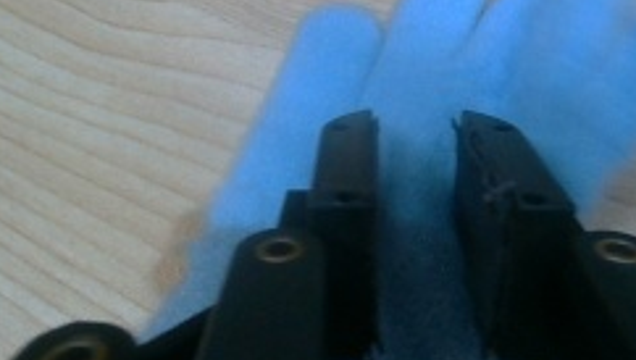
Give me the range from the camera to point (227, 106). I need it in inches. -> 5.3 inches.
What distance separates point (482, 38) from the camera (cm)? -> 10.9 centimeters.
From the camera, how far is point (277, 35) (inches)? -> 5.6 inches.
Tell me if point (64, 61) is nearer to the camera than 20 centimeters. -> Yes.
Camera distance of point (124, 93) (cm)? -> 14.2 centimeters.
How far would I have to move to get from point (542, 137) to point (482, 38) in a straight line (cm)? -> 2.5 centimeters.
